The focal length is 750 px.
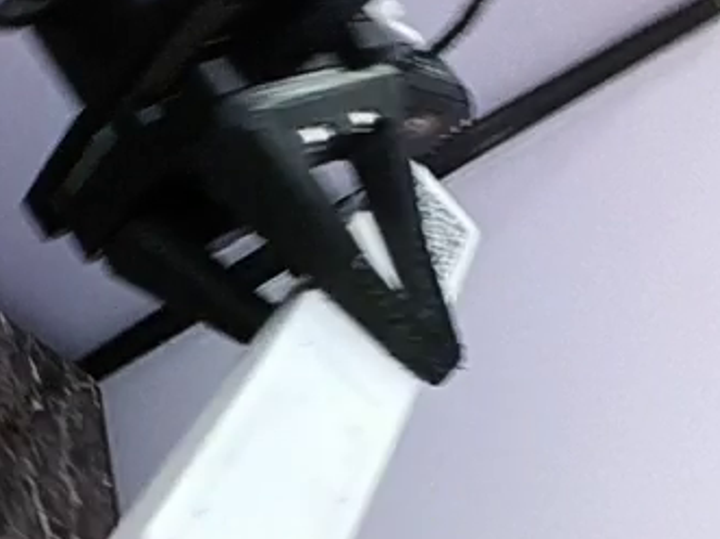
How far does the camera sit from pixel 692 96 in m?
0.805

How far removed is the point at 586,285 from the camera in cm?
73.2

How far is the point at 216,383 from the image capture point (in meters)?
0.845

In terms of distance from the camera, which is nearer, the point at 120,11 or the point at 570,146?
the point at 120,11

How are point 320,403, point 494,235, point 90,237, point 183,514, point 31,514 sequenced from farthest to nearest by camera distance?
point 494,235, point 31,514, point 90,237, point 320,403, point 183,514

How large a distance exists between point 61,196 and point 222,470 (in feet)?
0.298

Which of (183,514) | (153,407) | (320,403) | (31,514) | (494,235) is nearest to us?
(183,514)

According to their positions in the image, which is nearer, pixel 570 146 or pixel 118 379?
pixel 570 146

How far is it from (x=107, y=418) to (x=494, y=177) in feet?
1.813

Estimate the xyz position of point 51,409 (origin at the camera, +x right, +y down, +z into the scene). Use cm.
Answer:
(-33.3, 15.1, 74.8)

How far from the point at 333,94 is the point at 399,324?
0.051m

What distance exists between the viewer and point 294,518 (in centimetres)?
12.8

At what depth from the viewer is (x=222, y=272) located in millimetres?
174

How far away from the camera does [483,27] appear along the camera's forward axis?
78.7 cm

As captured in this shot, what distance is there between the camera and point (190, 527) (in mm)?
113

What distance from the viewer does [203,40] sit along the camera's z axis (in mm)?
145

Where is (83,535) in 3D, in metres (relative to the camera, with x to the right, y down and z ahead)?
(-0.273, 0.266, 0.675)

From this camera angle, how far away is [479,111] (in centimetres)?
87.2

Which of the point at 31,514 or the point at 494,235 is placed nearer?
the point at 31,514

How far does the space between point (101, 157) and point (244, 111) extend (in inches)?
1.69

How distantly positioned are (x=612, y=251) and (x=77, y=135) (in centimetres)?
66.2

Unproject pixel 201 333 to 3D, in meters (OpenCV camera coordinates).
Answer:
(-0.195, 0.079, 0.899)

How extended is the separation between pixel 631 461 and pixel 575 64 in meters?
0.489
